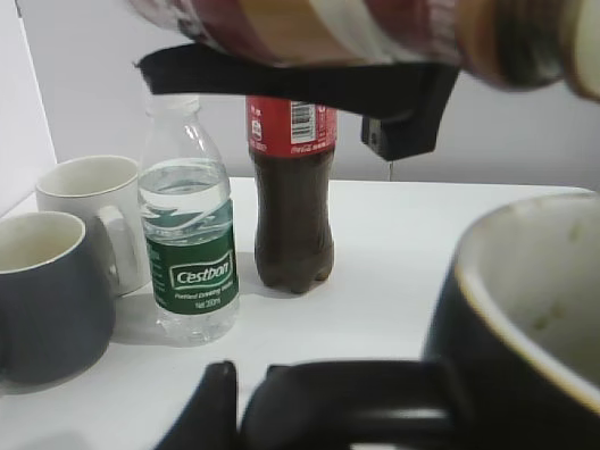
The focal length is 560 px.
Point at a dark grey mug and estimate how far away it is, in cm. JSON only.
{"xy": [26, 300], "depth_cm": 32.7}
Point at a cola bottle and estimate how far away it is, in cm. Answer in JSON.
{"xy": [292, 193], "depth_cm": 39.3}
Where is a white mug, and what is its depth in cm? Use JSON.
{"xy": [94, 209], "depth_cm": 40.6}
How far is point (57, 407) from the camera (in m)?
0.34
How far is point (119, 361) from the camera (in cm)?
37.5
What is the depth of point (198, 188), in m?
0.33
